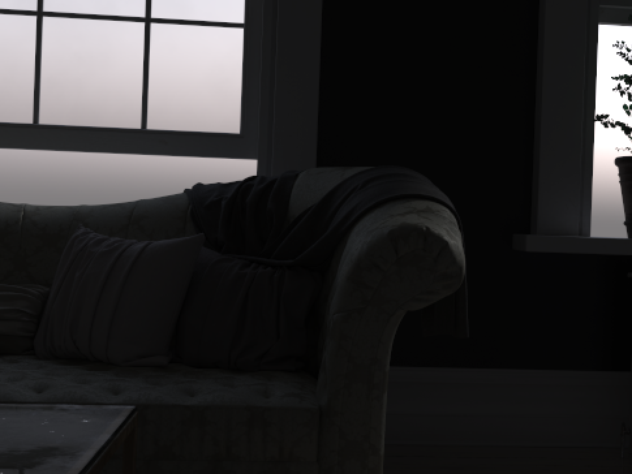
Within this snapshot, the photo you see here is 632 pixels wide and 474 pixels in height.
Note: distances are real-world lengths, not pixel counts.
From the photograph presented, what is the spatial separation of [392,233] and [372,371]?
39 cm

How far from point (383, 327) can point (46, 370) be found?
3.59ft

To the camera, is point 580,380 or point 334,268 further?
point 580,380

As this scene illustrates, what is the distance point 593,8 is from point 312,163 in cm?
136

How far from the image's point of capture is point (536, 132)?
16.0 ft

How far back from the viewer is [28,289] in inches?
160

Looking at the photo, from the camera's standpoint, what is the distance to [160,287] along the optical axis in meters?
3.83

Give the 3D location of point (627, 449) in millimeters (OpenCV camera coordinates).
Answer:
(1334, 918, 4858)

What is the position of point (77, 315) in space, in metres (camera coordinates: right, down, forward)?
(-0.77, 0.26, 3.86)

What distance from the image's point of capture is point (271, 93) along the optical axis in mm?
4804

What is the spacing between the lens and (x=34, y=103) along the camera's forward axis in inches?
191

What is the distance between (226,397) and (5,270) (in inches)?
49.3

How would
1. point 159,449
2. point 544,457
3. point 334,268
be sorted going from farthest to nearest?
point 544,457 > point 334,268 > point 159,449

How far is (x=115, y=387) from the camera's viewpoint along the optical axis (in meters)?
3.40

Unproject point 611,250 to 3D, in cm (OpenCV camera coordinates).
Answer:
(121, 6, 463)

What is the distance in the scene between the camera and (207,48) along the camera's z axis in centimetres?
486

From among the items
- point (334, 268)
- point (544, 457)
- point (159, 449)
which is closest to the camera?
point (159, 449)

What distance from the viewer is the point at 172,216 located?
13.9 ft

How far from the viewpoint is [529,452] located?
188 inches

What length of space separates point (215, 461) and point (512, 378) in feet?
6.54

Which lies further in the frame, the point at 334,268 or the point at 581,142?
the point at 581,142

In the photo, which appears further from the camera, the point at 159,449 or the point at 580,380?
the point at 580,380

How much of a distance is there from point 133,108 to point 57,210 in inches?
27.3
